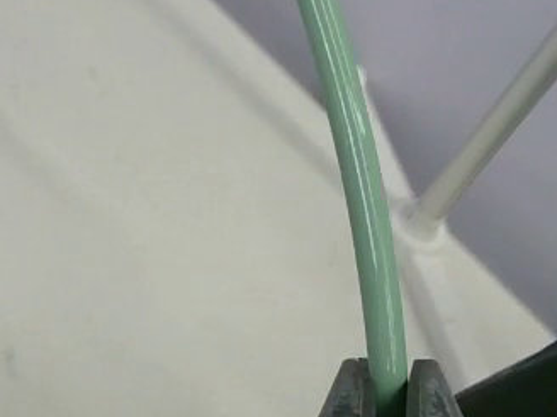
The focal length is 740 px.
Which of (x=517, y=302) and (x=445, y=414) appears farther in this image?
(x=517, y=302)

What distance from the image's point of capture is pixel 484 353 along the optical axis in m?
0.565

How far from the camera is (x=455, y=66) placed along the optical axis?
643mm

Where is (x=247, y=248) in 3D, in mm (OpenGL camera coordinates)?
(-21, -29, -538)

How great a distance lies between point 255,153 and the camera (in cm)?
60.8

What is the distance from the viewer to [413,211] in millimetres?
583

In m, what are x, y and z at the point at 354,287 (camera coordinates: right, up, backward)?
(0.058, -0.060, -0.557)

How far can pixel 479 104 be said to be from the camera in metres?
0.641

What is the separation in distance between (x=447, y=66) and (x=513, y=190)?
0.125 meters

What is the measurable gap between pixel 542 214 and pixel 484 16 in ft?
0.591

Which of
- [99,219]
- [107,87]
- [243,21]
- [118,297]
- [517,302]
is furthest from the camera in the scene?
[243,21]

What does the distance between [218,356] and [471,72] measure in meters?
0.340

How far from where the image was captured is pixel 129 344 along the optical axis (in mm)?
453

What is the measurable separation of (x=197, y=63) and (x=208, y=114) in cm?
6.0

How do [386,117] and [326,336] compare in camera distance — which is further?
[386,117]

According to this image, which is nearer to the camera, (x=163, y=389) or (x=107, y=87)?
(x=163, y=389)

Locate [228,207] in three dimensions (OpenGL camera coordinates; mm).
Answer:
(-34, 0, -556)

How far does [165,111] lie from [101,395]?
24.7cm

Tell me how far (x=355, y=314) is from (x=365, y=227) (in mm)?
427

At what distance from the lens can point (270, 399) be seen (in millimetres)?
465

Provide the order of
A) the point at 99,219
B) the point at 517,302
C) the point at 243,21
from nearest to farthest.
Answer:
the point at 99,219 → the point at 517,302 → the point at 243,21

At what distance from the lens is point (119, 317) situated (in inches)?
18.17

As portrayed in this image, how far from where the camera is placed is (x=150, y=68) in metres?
0.620
